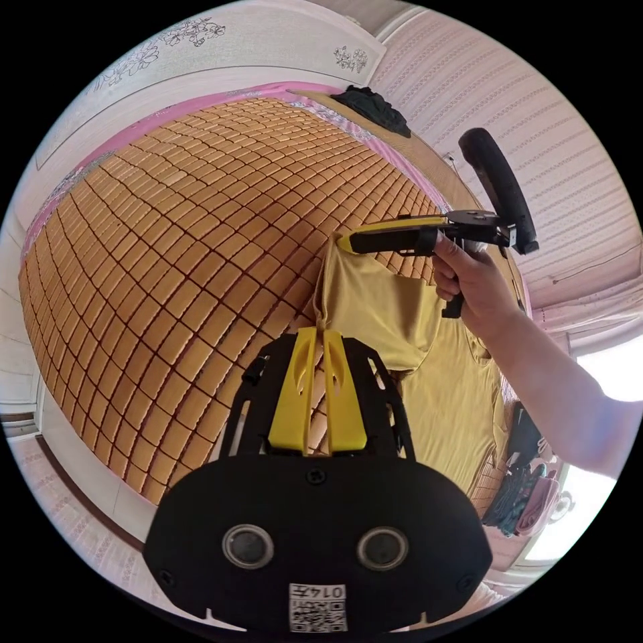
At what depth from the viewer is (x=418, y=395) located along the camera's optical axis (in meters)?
0.280

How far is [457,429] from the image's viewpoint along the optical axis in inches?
12.57

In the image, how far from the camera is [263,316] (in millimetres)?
208

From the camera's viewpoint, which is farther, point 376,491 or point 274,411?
point 274,411

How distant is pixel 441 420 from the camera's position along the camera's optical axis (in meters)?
0.298

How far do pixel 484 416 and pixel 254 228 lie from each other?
706 millimetres

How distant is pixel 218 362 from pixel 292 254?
0.163 m

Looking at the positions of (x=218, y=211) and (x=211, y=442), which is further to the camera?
(x=218, y=211)

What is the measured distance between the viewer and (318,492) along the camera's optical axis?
0.041 metres

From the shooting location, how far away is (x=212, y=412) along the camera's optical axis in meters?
0.164

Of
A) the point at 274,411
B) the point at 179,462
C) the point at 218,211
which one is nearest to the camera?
the point at 274,411

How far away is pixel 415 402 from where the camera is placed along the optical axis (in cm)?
27.5

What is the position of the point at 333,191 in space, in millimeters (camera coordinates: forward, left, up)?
(307, -16, 259)

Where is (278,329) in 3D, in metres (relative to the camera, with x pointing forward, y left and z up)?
(0.211, 0.052, -0.002)

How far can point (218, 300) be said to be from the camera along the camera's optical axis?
190 mm

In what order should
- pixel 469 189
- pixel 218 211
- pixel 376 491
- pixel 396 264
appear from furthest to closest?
pixel 469 189
pixel 396 264
pixel 218 211
pixel 376 491

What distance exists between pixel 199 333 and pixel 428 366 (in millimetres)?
349

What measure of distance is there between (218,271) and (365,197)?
0.335 metres

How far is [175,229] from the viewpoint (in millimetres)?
183

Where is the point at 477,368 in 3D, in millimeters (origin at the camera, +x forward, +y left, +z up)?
(408, -418, -109)

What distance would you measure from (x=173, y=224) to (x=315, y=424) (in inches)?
12.48

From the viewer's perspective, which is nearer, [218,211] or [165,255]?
[165,255]

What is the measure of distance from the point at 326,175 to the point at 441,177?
36.13 inches
